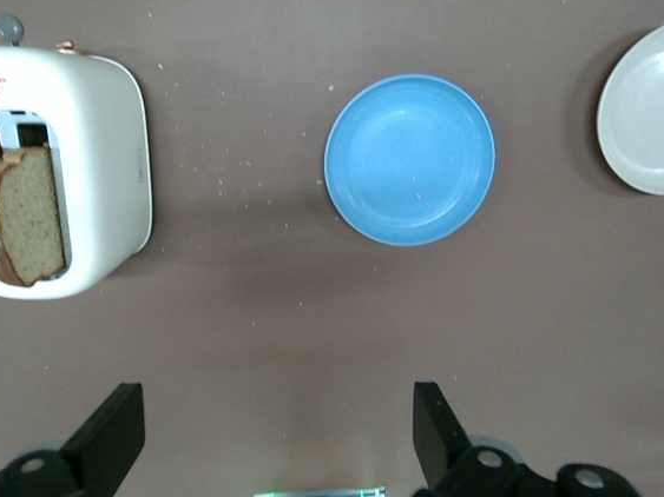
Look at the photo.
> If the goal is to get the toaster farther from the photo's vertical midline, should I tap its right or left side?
right
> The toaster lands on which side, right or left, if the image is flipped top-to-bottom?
left
